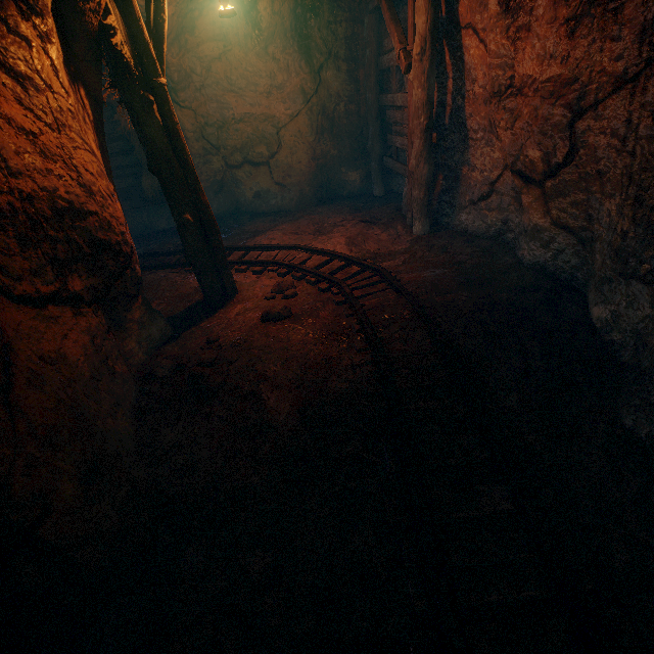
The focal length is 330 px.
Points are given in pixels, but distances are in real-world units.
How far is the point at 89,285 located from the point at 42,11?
2238 mm

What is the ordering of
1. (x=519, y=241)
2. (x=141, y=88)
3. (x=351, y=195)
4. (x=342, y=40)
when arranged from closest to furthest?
(x=141, y=88)
(x=519, y=241)
(x=342, y=40)
(x=351, y=195)

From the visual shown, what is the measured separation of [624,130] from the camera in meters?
3.08

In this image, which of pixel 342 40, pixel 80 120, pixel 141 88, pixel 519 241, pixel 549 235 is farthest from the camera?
pixel 342 40

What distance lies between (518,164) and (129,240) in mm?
5139

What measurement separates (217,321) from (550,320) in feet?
15.0

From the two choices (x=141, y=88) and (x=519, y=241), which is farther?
(x=519, y=241)

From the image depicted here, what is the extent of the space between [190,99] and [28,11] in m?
6.09

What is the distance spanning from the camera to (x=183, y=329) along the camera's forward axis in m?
5.10

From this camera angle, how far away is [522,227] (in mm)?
5191

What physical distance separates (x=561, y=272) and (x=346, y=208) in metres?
5.55

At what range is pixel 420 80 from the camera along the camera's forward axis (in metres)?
5.22

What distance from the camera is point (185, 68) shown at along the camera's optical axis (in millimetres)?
7402

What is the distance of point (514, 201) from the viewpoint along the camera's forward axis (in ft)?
17.2

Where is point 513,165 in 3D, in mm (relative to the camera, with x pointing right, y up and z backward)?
(2591, 2250, -4543)

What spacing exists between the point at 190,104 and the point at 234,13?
14.1 ft

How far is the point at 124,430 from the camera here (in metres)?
3.10

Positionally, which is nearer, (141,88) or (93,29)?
(93,29)

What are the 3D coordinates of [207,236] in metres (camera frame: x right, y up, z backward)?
(-1.80, 1.37, -4.95)

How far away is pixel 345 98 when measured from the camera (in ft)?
27.8

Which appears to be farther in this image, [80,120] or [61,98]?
[80,120]

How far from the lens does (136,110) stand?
3861 mm

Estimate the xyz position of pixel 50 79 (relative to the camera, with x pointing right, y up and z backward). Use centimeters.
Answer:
(-238, 213, -281)
